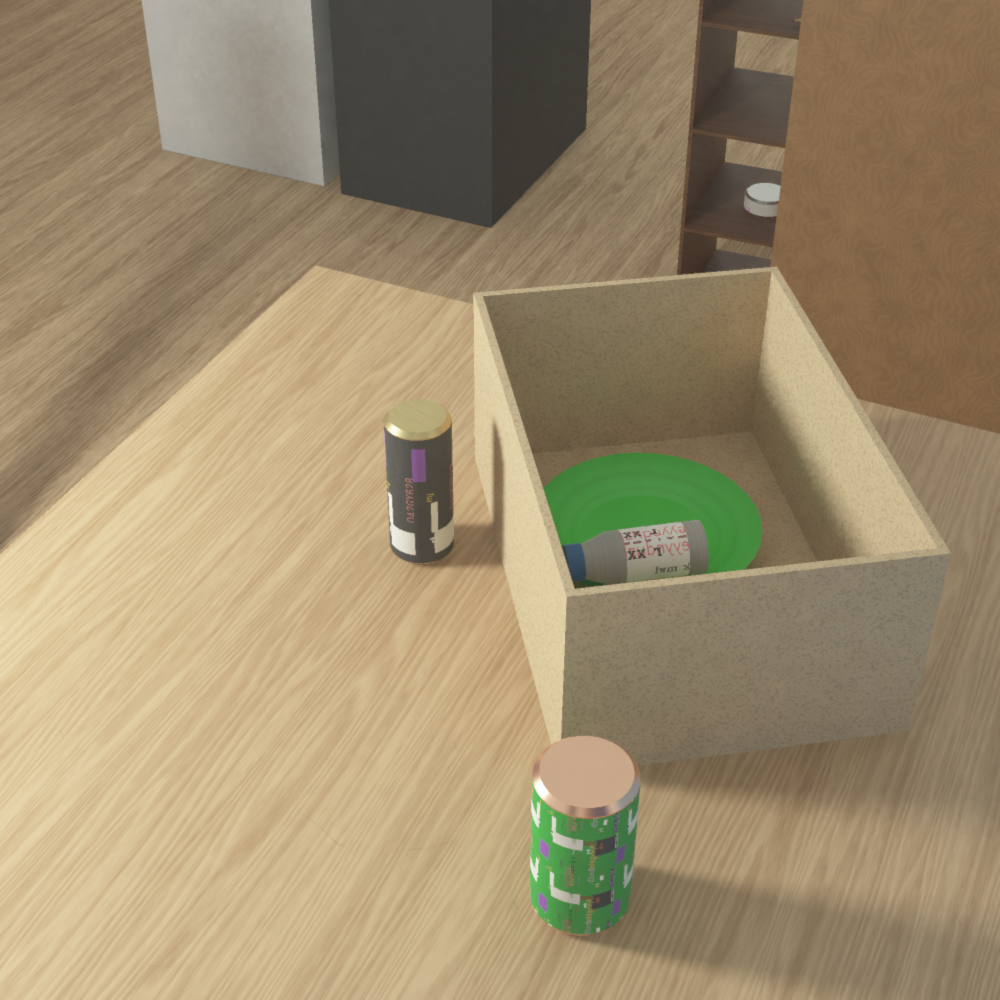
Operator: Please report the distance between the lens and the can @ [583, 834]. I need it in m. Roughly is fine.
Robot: 1.0
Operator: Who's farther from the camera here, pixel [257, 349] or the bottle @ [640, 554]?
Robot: pixel [257, 349]
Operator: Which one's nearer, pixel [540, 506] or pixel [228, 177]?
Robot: pixel [540, 506]
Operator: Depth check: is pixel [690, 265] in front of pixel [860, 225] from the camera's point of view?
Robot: Nope.
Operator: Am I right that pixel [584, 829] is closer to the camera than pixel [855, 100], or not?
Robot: Yep.
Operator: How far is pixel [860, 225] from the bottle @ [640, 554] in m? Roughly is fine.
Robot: 1.5
